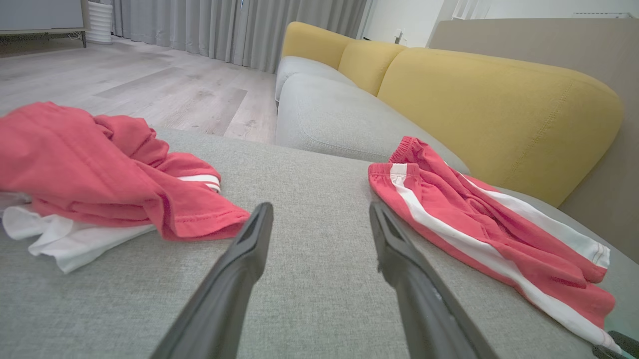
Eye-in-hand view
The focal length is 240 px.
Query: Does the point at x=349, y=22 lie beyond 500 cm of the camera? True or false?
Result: false
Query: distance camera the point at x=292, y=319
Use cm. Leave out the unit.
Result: 15.6
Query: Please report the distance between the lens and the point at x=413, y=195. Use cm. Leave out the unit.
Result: 26.9
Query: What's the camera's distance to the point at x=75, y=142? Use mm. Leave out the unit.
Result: 141
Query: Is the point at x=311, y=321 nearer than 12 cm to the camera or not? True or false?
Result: false
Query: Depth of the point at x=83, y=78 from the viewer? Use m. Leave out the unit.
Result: 1.399
